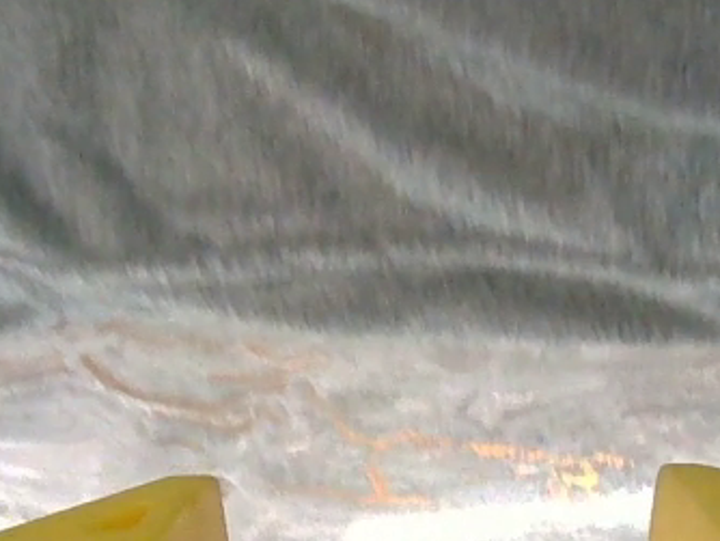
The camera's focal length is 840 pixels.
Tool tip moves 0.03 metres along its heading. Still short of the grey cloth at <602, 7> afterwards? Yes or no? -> yes
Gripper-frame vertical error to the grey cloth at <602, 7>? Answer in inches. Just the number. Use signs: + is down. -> -1.6
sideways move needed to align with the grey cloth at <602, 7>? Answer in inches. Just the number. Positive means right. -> 1.0
